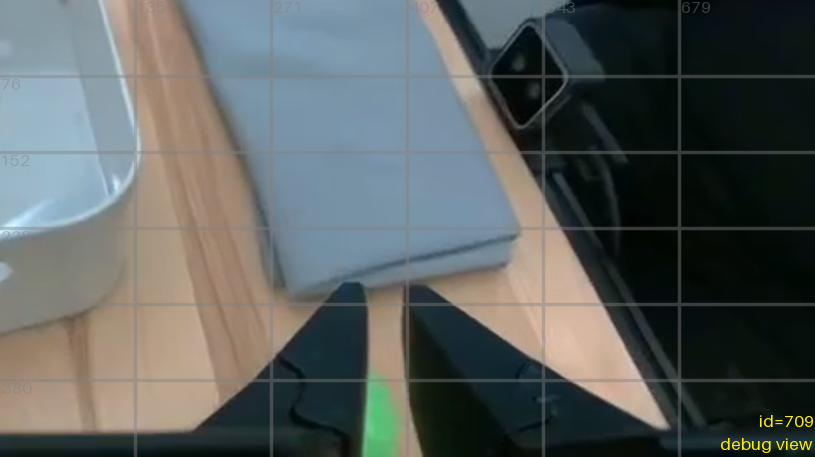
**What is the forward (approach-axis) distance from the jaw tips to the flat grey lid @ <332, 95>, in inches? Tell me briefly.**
Estimated 7.7 inches.

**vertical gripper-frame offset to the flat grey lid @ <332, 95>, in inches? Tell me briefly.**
It's 0.4 inches up.

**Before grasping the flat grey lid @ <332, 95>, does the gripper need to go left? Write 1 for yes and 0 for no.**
1

